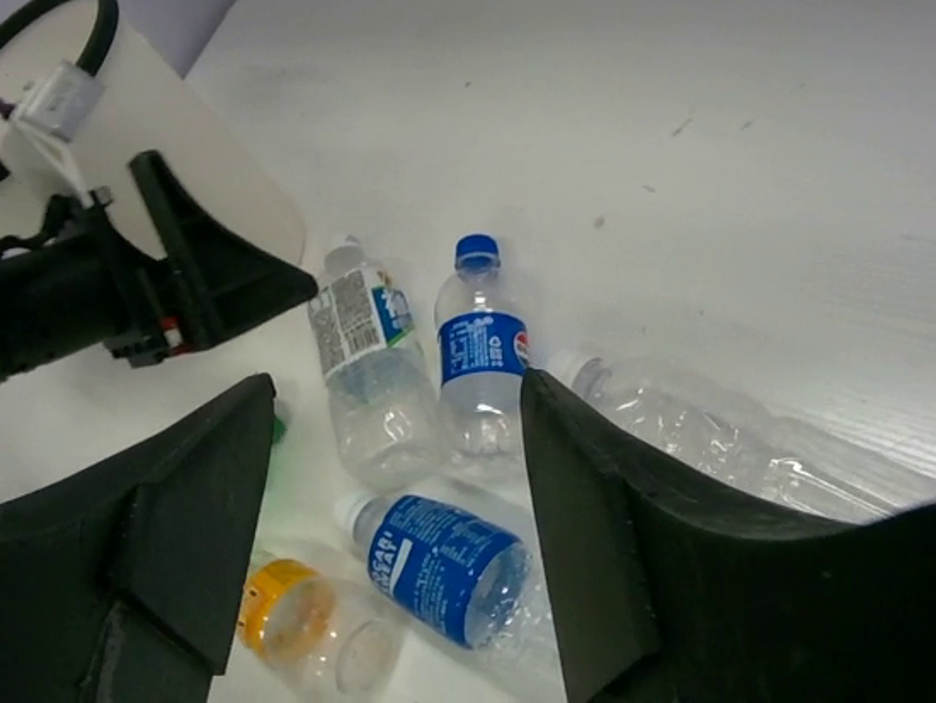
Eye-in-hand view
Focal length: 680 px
In image coordinates, the gripper lies on the following side of the white cap at (346, 508): right.
Going from the white cap at (346, 508) to the bottle at (380, 388) in camera left/right, up/down and forward/back terms: 1.9cm to the right, 6.8cm up and 3.7cm forward.
